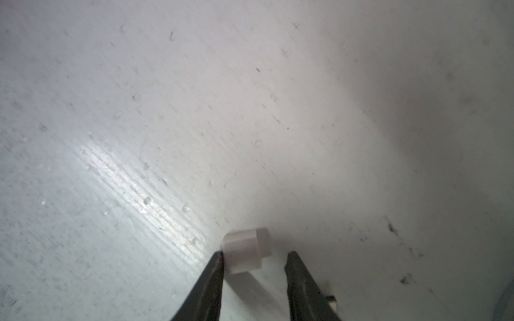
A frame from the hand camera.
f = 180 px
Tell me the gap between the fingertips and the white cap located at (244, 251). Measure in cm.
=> 1.0
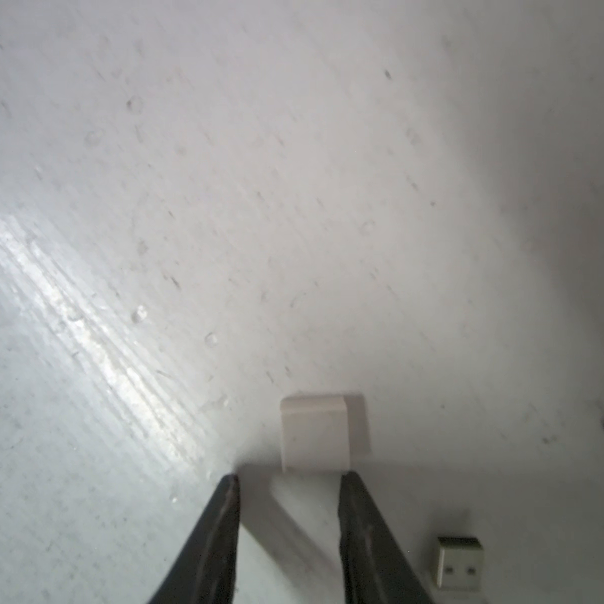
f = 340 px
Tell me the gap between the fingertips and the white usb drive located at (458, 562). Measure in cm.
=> 4.9
